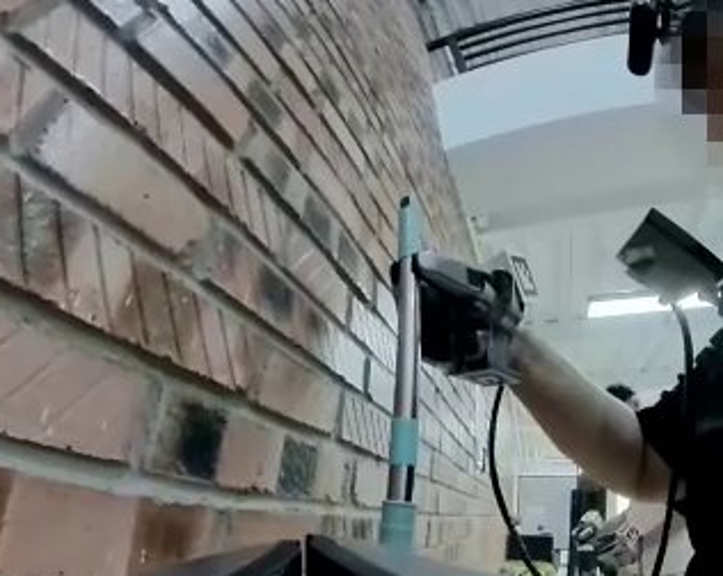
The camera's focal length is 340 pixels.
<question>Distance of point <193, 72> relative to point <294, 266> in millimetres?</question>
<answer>179 mm</answer>
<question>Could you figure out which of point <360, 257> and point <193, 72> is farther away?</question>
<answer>Point <360, 257></answer>
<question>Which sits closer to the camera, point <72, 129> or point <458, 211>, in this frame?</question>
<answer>Point <72, 129></answer>
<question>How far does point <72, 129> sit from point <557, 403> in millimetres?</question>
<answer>537 mm</answer>
